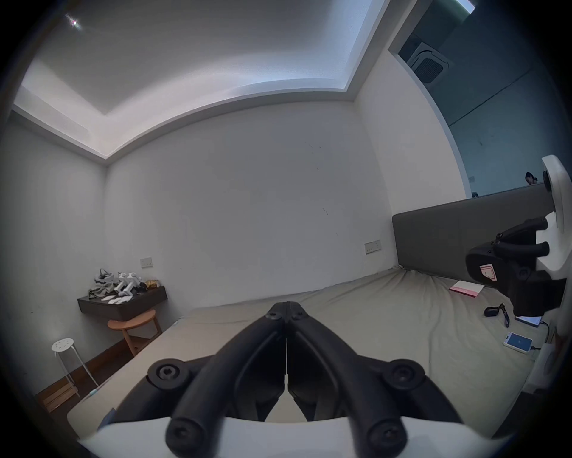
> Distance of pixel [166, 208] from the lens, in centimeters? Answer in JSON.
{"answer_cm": 135.3}
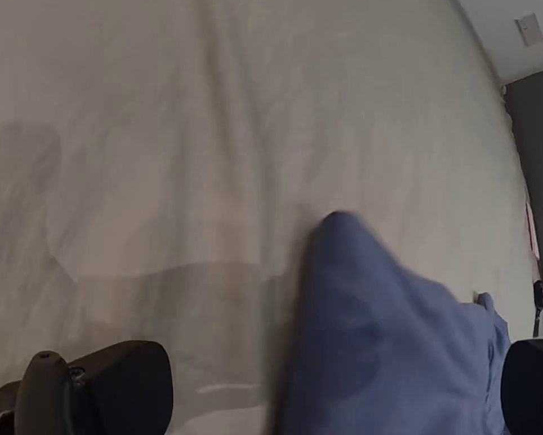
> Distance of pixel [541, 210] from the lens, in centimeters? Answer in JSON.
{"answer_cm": 92.8}
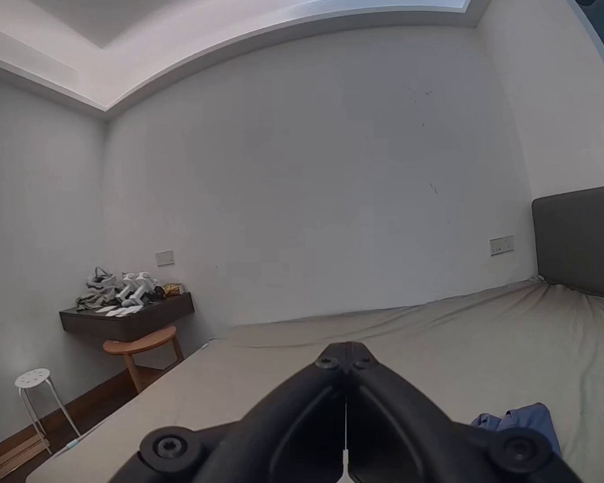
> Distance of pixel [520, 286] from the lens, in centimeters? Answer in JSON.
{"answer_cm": 106.0}
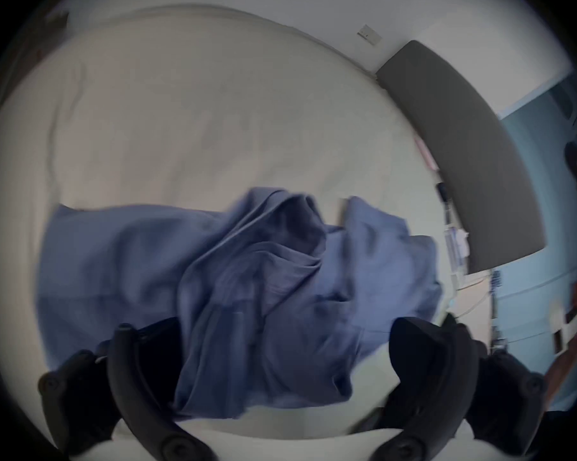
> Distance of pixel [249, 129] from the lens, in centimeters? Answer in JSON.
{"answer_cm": 17.9}
